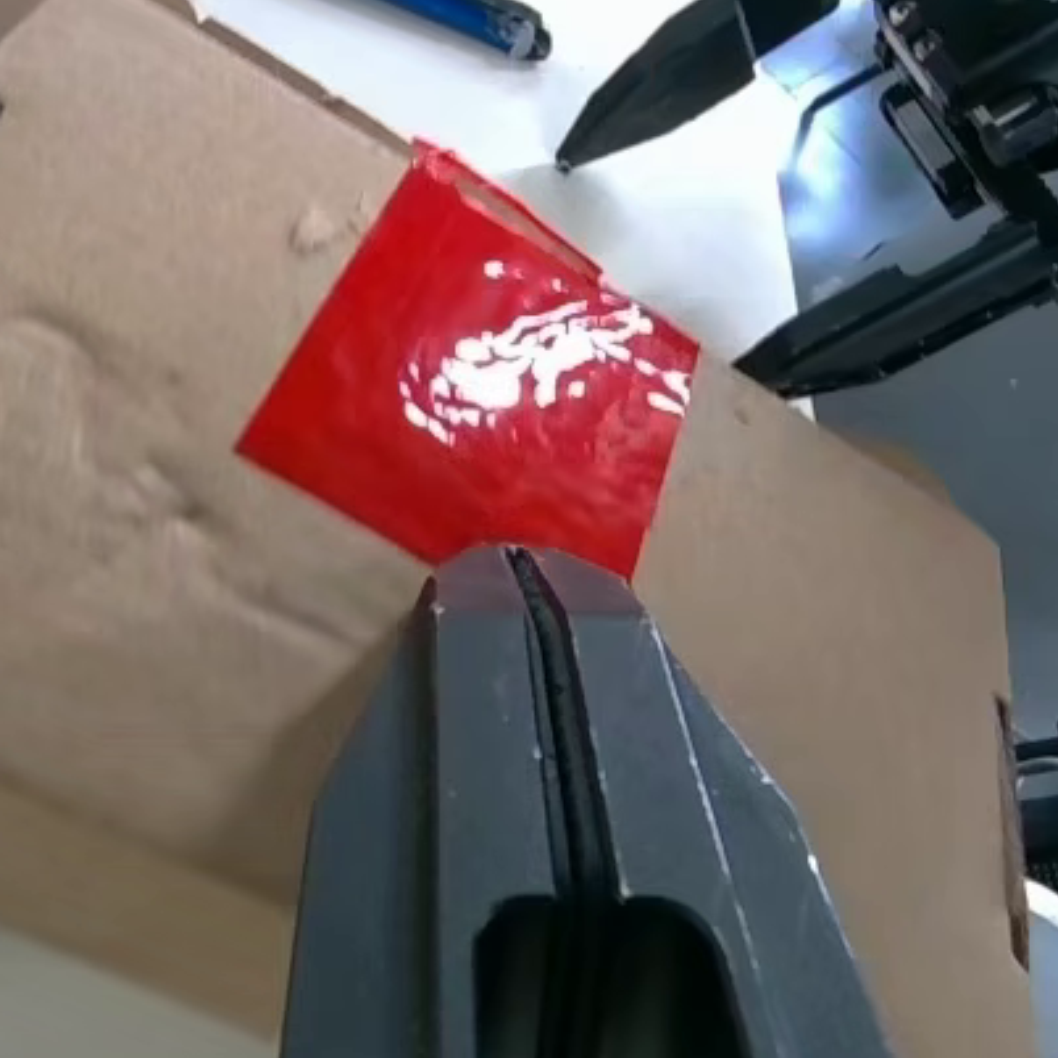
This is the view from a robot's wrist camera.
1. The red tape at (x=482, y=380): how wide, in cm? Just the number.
4.5
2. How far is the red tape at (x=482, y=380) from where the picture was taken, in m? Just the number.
0.121
